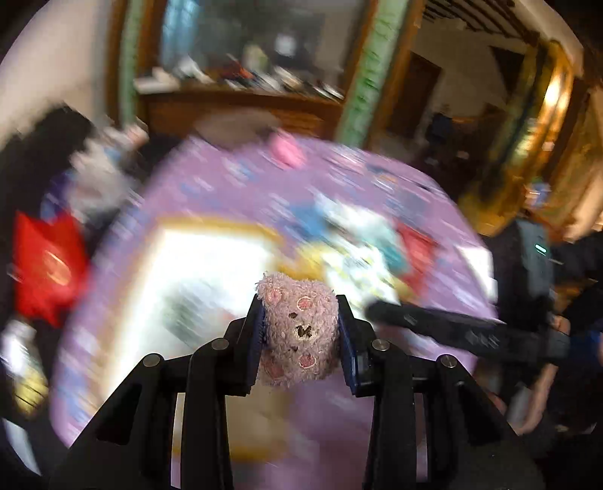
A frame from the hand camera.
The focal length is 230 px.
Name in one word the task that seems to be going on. Tidying
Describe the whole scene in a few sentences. A black gripper holds a small fuzzy pink object with a face-like dark mark above a surface covered in purple patterned fabric. A white panel with a yellowish border and a pile of colorful items lie on the fabric, with a red bag off to the left. Behind them are a wood-framed mirror and a second black gripper reaching in from the right.
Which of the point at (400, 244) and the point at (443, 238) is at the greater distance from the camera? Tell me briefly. The point at (443, 238) is the farther one.
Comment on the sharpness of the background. Blurry, with visible motion blur
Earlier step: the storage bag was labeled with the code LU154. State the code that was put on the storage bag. The storage bag was labeled LU154.
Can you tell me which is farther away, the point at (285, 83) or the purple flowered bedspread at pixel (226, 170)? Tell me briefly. Looks like the point at (285, 83).
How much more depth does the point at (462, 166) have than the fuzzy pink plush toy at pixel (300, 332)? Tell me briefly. Close to 2443mm.
